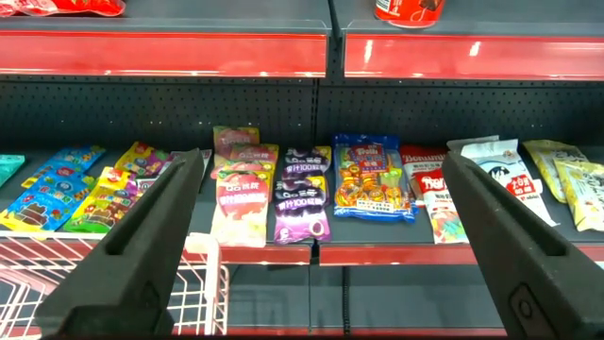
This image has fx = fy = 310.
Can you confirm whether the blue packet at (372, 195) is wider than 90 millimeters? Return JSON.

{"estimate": true}

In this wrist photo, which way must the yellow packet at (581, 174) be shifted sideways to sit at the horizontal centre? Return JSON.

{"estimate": "left"}

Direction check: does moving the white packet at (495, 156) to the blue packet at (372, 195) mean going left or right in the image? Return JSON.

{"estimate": "left"}

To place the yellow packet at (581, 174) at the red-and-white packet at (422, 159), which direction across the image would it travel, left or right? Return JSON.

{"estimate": "left"}

